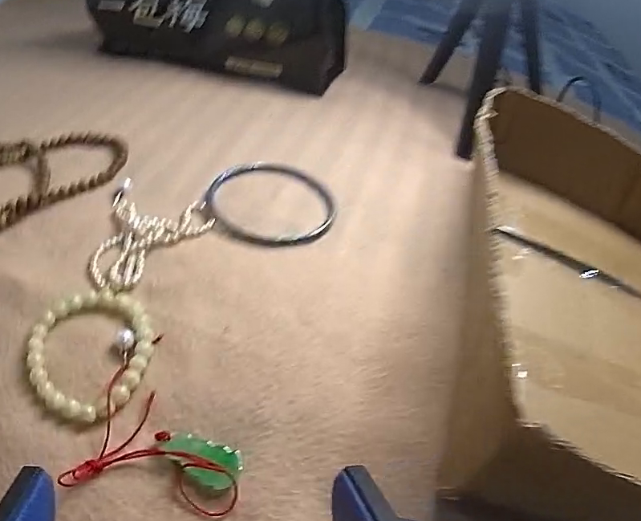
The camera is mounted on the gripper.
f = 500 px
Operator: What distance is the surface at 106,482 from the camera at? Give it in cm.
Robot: Around 14.9 cm.
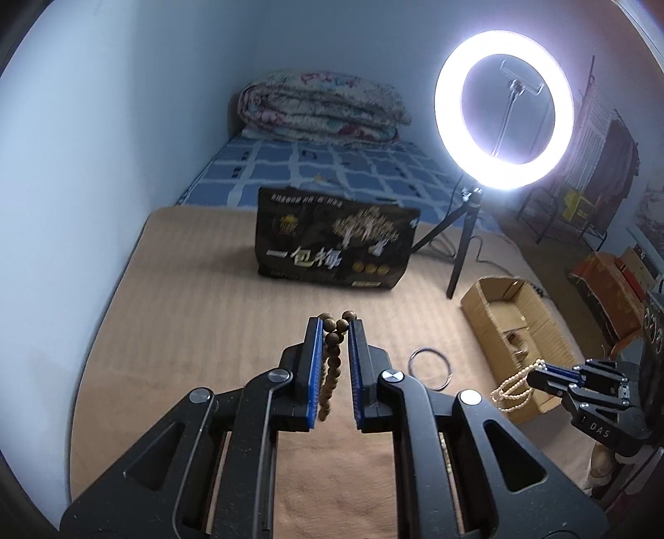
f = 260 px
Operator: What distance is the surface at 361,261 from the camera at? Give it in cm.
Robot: Around 38.8 cm.
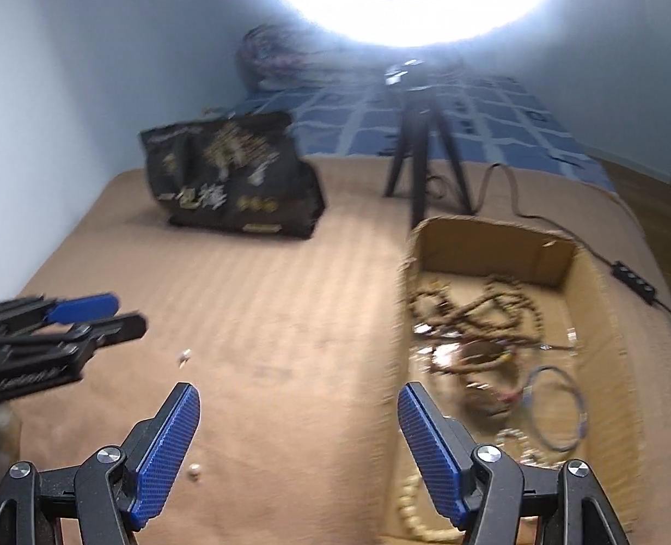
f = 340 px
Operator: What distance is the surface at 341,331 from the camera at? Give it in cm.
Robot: Around 28.6 cm.
